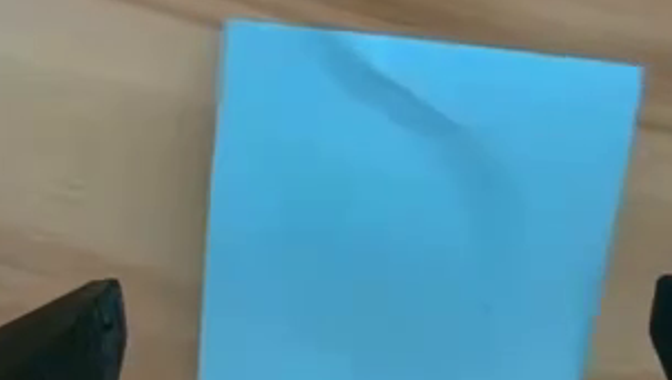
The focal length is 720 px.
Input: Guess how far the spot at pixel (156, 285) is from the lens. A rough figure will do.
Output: Roughly 6 inches
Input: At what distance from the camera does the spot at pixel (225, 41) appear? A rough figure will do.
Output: Roughly 6 inches
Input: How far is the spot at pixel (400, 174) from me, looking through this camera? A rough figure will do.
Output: Roughly 6 inches
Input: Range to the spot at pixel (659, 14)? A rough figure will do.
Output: Roughly 5 inches
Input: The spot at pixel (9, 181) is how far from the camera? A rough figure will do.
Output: Roughly 6 inches
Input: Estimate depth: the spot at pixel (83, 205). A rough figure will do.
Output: Roughly 6 inches
